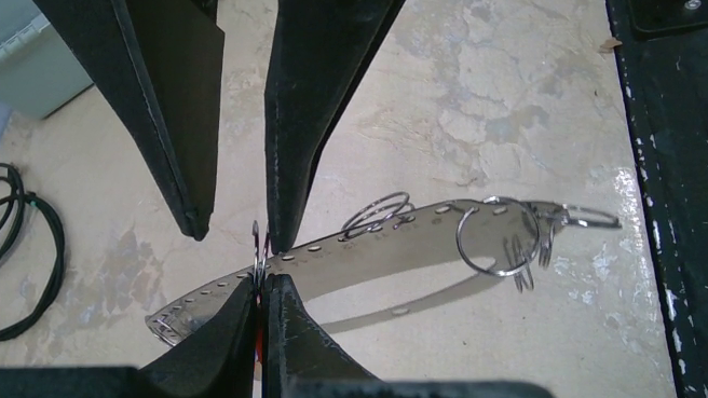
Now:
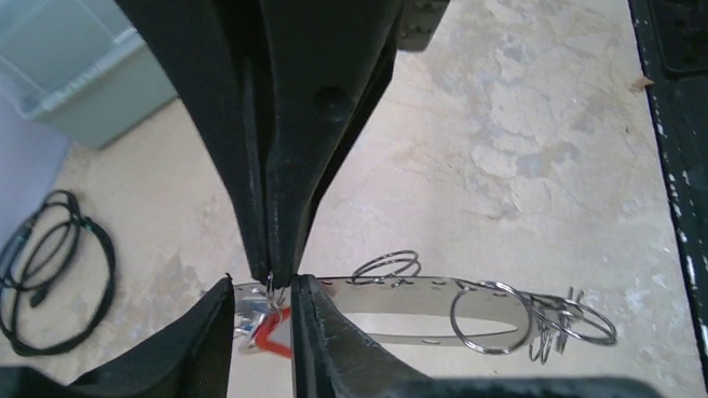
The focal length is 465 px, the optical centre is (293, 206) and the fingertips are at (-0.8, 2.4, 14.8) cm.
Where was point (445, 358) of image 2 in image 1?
[415, 330]
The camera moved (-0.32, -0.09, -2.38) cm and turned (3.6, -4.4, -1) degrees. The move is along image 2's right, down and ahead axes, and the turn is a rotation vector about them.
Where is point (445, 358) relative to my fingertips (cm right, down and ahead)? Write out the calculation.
Match in image 1: (415, 330)
Lens distortion: small, but the shift is too small to rely on once the turn is undone
Depth by eye: about 34.5 cm
Right of the camera = (x - centre x) * depth / focal length = (445 - 293) * 34.5 / 465 = 11.3 cm
Down from the camera = (y - centre y) * depth / focal length = (358 - 206) * 34.5 / 465 = 11.3 cm
Offset = (right, down, depth) - fingertips = (11.3, 11.3, 34.5) - (-0.8, 2.4, 14.8) = (12.1, 8.9, 19.7) cm
Between the fingers? no
